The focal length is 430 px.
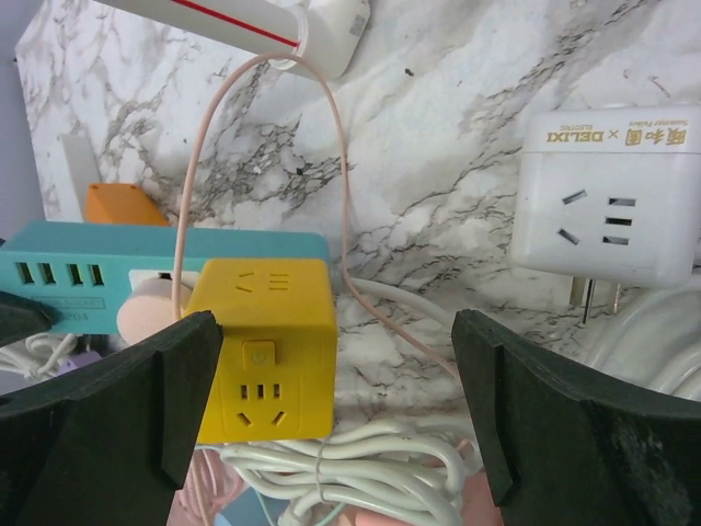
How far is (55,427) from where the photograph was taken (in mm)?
67

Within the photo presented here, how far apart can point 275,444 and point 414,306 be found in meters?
0.111

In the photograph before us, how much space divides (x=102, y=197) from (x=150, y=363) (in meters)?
0.360

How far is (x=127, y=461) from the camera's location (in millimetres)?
89

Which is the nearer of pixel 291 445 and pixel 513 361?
pixel 513 361

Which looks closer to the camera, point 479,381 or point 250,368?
point 479,381

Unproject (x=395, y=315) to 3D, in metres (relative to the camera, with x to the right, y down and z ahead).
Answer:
(0.026, 0.031, 0.266)

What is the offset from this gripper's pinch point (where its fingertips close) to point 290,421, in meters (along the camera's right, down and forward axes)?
(-0.020, 0.044, 0.027)

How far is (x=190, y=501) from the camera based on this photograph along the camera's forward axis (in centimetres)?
39.6

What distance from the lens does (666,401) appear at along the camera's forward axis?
0.230 ft

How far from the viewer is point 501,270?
0.223 meters

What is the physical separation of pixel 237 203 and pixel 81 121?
0.304 m

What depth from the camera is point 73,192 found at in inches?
18.30

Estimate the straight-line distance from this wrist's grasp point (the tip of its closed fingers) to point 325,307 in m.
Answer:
0.021

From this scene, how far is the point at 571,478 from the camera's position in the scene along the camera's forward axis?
7.3cm

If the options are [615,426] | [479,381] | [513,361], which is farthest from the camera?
[479,381]

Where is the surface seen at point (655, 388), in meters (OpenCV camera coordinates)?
(0.132, 0.054, 0.186)

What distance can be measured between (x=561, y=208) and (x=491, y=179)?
2.90 inches

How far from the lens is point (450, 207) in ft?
0.773

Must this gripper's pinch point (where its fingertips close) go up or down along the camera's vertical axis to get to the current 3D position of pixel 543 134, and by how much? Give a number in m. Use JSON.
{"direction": "up", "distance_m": 0.066}

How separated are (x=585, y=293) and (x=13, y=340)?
273mm

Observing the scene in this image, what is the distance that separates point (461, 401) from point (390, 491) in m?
0.072

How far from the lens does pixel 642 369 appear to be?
7.44 inches

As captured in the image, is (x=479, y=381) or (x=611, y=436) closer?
(x=611, y=436)

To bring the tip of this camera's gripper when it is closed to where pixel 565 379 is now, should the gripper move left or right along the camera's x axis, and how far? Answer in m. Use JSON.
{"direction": "right", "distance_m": 0.048}

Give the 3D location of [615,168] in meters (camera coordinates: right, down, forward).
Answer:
(0.086, -0.032, 0.140)

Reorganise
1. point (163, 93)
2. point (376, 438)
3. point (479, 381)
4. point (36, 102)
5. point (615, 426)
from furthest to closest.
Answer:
1. point (36, 102)
2. point (163, 93)
3. point (376, 438)
4. point (479, 381)
5. point (615, 426)
